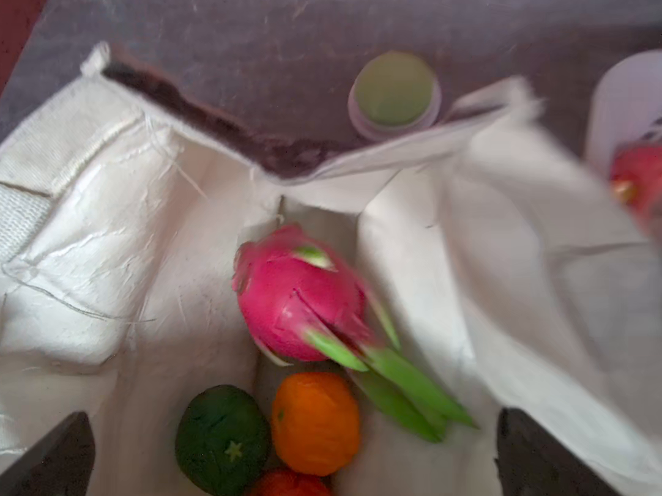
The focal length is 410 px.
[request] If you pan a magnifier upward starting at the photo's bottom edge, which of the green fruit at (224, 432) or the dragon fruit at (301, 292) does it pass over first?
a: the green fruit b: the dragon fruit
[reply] a
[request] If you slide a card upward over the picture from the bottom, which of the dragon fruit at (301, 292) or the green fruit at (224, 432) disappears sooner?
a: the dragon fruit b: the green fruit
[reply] b
